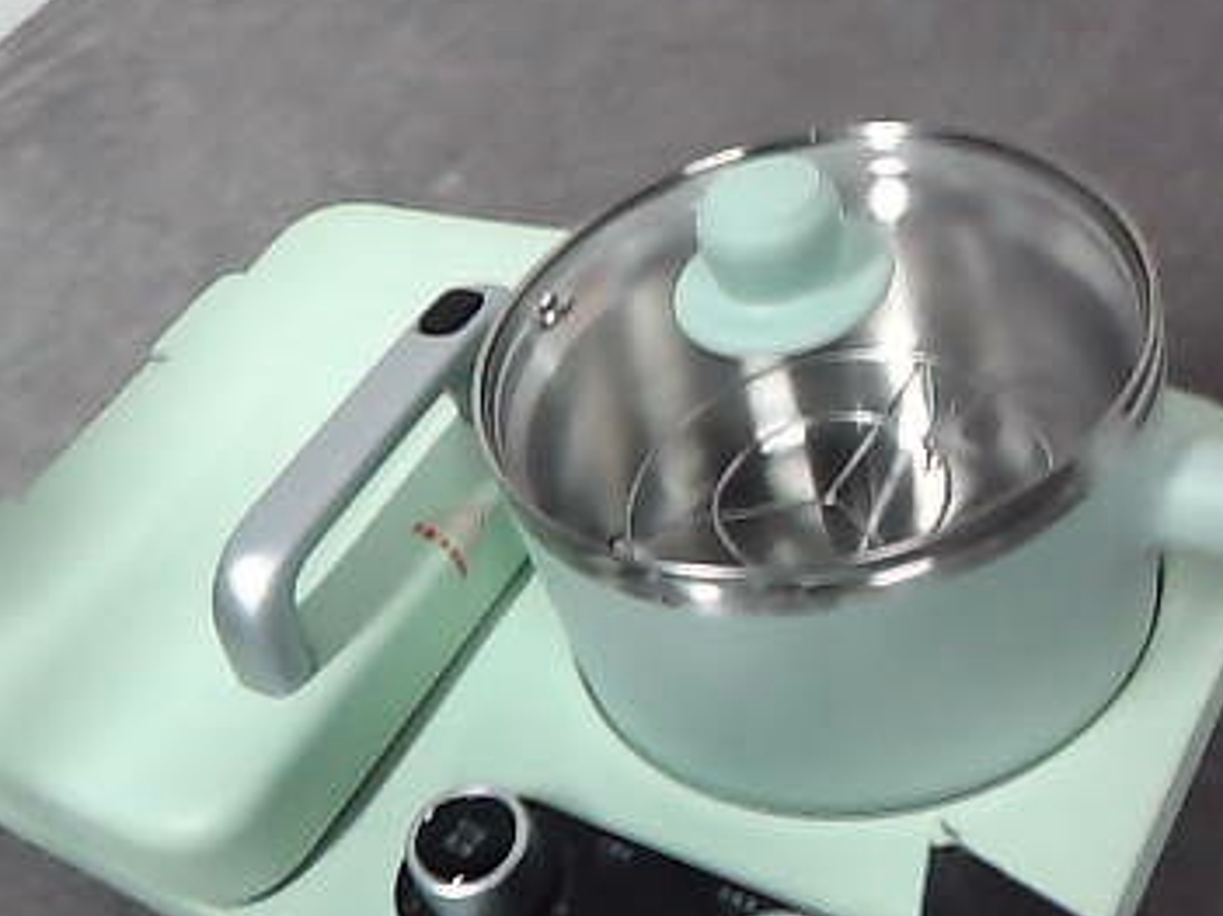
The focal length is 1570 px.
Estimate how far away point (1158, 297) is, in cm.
34.0
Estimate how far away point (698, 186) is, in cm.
41.1
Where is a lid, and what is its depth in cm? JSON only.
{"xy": [688, 426], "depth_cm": 40.2}
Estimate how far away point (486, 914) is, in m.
0.383
